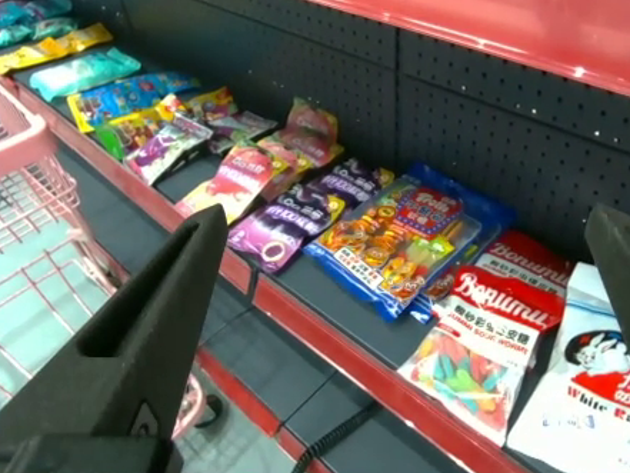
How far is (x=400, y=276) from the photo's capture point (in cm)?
55.2

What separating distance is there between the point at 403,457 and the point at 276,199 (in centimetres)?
50.3

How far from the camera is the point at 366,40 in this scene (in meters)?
0.668

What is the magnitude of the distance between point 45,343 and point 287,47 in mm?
957

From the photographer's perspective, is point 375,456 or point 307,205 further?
point 375,456

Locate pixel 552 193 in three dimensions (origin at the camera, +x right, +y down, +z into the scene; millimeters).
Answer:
(306, -55, 576)

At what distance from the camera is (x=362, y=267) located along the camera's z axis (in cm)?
56.9

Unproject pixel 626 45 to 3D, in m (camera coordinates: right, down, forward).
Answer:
(0.109, -0.068, 0.154)

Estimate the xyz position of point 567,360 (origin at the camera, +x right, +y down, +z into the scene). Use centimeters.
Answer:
(24.8, 12.3, 43.6)

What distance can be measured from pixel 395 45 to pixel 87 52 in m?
0.888

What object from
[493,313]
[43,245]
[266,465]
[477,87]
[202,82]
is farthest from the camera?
[43,245]

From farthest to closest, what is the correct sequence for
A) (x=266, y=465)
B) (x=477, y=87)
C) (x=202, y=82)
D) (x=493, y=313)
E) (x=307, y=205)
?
(x=202, y=82), (x=266, y=465), (x=307, y=205), (x=477, y=87), (x=493, y=313)

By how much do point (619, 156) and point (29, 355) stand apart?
51.87 inches

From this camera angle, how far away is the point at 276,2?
0.760 m

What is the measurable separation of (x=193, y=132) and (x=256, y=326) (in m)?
0.436

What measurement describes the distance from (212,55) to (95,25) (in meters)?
0.486

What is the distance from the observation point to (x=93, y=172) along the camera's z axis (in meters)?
1.528

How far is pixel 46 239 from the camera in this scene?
1.478 metres

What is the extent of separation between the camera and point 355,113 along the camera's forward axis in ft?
2.534

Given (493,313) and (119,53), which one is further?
(119,53)

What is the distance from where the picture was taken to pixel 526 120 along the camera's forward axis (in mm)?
546

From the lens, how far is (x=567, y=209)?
0.572 meters

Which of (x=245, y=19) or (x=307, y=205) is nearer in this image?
(x=307, y=205)
